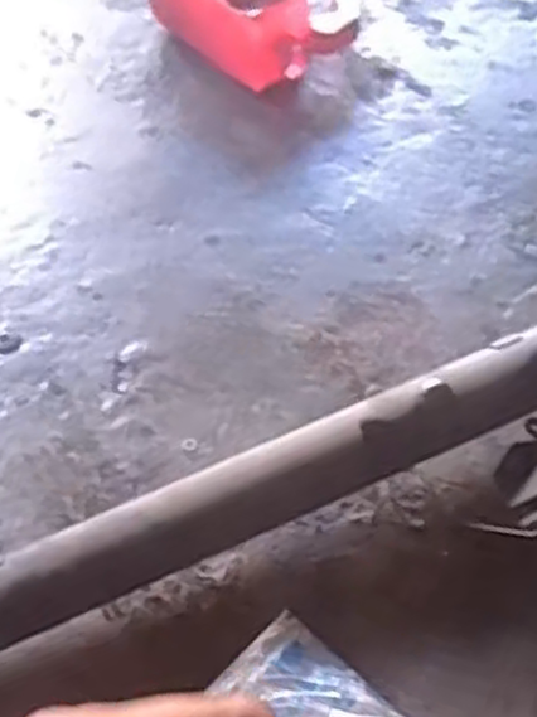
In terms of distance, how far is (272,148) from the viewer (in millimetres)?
1256

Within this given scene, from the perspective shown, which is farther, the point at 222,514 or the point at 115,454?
the point at 115,454

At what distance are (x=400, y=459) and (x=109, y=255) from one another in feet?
1.51

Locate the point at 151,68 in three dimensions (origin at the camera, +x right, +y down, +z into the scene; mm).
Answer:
(-156, -380, 1367)

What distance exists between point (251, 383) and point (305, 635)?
0.29m

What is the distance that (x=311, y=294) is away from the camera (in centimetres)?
107.9

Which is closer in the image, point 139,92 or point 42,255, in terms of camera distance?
point 42,255

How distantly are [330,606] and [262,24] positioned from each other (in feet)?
2.54

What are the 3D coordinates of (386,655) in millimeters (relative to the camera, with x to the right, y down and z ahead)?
(105, 262, 811)

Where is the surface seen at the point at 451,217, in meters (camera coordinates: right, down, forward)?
(0.215, -0.159, 1.156)

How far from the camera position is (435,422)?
0.87 m

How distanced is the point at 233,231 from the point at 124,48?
15.44 inches

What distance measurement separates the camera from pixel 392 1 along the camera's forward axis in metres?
1.42

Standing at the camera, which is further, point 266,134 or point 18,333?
point 266,134

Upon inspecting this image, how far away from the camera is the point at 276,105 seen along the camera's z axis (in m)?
1.30

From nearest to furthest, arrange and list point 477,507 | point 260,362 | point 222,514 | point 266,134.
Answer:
point 222,514, point 477,507, point 260,362, point 266,134

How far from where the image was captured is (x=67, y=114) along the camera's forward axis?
4.285 feet

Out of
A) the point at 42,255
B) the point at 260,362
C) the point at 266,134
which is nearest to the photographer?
the point at 260,362

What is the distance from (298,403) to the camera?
3.259 feet

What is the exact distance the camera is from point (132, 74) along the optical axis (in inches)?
53.47

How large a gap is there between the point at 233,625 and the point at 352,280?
0.43 metres

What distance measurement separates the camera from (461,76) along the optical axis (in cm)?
131.3

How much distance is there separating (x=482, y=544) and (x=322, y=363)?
0.914 ft
